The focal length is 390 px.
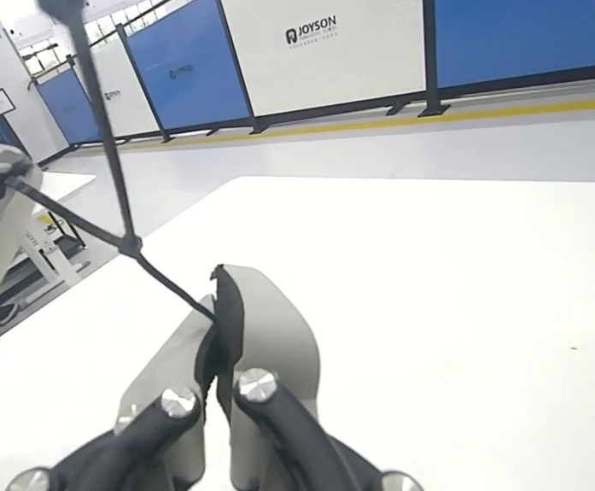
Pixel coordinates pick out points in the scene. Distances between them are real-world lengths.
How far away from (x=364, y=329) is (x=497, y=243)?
0.516 ft

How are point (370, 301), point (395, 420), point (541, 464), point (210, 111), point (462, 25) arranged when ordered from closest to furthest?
point (541, 464) < point (395, 420) < point (370, 301) < point (462, 25) < point (210, 111)

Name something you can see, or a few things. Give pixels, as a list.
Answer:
- zip tie (111,160)

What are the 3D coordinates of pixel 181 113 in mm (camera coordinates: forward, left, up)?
(3024, 937, 1013)

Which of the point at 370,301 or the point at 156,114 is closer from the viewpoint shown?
the point at 370,301

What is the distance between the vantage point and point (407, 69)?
219.0 cm

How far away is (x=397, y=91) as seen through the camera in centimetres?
227.6

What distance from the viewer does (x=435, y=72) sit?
216.0 cm

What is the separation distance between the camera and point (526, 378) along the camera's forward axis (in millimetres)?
270

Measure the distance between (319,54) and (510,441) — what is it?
2.384 m

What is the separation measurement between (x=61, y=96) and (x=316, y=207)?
13.551 ft

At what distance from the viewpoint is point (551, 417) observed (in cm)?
24.5

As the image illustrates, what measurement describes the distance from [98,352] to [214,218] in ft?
0.890

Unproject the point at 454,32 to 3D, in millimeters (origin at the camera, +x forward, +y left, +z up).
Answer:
(2035, -688, 949)

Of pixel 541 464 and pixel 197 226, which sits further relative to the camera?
pixel 197 226

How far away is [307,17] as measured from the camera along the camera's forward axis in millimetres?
2227

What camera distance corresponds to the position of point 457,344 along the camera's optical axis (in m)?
0.305

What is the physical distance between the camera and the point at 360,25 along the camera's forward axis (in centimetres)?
215.5
